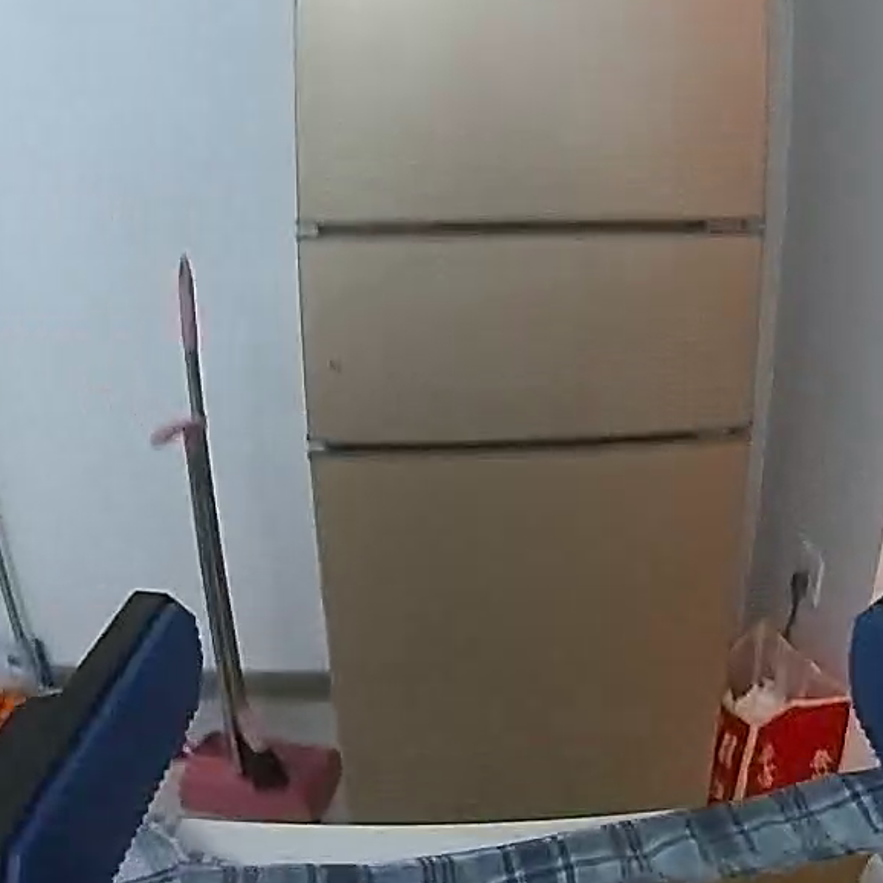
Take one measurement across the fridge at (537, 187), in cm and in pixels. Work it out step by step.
Physical size ≈ 51.3 cm
Edges: (298, 187), (764, 187)
Size in the image = 764 − 298 = 466 px
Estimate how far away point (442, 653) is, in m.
1.120
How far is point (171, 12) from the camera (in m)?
1.360
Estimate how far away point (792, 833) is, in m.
0.439
